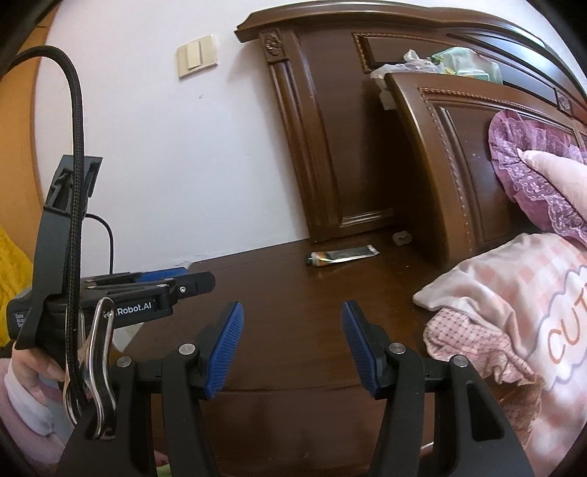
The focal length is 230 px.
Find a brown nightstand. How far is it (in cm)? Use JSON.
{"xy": [279, 294], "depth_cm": 30.4}
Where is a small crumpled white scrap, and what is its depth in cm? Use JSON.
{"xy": [403, 237], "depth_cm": 34.7}
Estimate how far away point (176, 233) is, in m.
0.486
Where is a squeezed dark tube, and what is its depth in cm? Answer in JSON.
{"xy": [341, 255], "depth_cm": 35.9}
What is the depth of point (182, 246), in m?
0.497
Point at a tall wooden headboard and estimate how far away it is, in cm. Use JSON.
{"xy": [459, 165], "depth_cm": 23.9}
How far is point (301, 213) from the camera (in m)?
0.458
